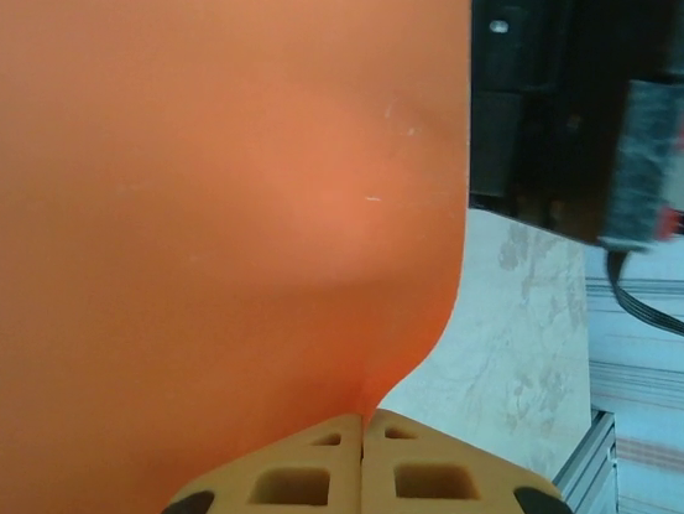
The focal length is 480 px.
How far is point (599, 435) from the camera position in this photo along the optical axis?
597 mm

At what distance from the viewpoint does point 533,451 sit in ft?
1.44

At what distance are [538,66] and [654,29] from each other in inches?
1.04

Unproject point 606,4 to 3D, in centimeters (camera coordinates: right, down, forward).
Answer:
(4.3, -4.1, 7.6)

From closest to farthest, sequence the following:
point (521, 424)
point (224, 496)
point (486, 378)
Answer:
point (224, 496) → point (486, 378) → point (521, 424)

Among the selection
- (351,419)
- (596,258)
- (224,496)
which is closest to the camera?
(224,496)

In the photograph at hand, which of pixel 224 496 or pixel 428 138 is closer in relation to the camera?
pixel 224 496

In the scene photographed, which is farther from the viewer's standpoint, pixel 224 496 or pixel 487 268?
pixel 487 268

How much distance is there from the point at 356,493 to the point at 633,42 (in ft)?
0.24

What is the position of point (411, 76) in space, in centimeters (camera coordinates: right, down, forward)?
(1.3, -3.3, 8.7)

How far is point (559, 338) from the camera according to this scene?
487 mm

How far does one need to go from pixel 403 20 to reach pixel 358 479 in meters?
0.07

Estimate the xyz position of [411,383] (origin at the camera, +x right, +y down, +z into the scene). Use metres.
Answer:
(0.043, 0.078, 0.296)

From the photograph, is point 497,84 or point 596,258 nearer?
point 497,84

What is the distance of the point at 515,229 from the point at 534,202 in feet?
1.10

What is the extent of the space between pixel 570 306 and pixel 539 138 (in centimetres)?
47.9

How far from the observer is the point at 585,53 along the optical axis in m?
0.08

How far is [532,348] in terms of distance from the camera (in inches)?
17.15

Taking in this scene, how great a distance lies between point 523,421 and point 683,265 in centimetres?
30.9

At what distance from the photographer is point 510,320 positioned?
1.310ft

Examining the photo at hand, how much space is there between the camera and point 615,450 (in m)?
0.65

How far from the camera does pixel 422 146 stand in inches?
3.55

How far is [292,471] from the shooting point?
7.2 cm
